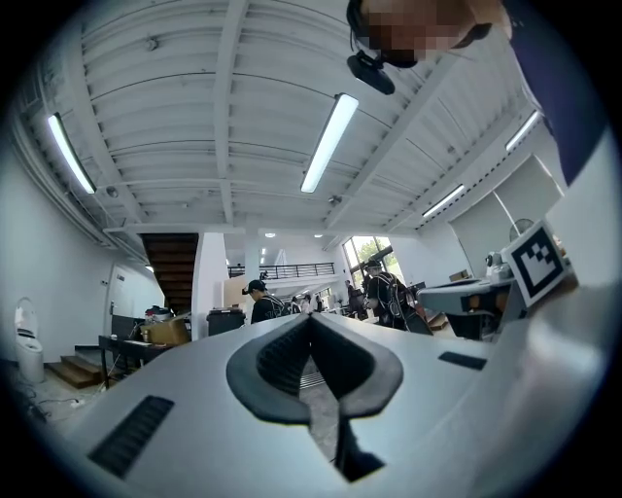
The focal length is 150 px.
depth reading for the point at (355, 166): 1.95 metres
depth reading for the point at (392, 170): 2.06 metres
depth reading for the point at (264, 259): 6.39 metres
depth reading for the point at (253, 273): 2.16 metres
